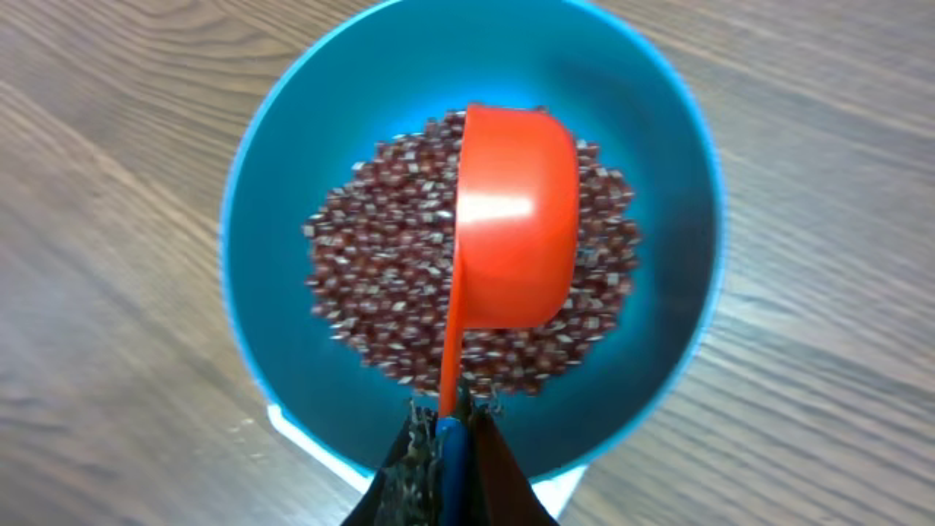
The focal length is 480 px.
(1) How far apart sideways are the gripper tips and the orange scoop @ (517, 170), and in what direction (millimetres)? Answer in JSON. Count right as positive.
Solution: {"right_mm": 13}
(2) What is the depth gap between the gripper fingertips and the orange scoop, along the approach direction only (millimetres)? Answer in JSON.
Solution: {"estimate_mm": 38}
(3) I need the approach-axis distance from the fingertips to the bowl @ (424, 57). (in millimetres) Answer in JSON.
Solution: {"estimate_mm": 134}
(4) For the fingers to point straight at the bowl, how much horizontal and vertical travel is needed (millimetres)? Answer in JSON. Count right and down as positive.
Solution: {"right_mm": -17, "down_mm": -67}
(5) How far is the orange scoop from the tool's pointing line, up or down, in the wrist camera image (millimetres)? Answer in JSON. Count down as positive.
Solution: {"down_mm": -44}
